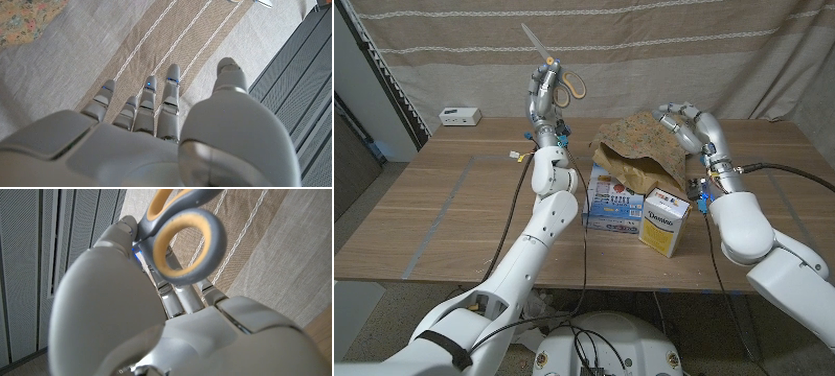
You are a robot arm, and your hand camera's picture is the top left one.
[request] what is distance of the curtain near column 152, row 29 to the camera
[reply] 0.618 m
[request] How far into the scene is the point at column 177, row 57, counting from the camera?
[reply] 0.665 m
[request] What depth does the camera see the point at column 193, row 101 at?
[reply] 0.714 m
